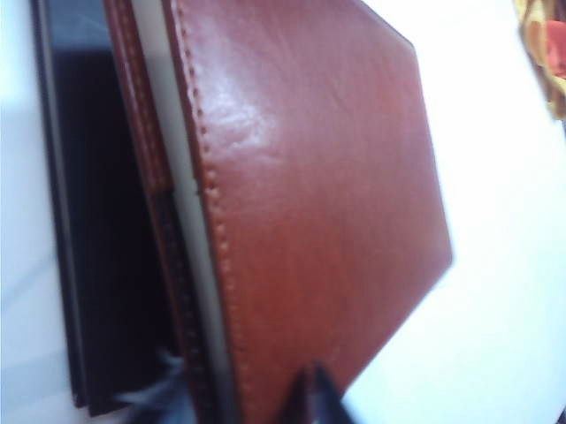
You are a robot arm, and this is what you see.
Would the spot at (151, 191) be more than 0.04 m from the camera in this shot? Yes
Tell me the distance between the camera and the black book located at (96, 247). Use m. 0.148 m
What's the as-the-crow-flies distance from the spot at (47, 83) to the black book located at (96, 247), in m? 0.063 m
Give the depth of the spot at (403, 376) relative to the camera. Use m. 0.283 m
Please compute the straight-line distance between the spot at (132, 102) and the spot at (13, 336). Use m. 0.096 m
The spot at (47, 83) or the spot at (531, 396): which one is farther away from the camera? The spot at (531, 396)
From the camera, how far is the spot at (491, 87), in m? 0.464 m
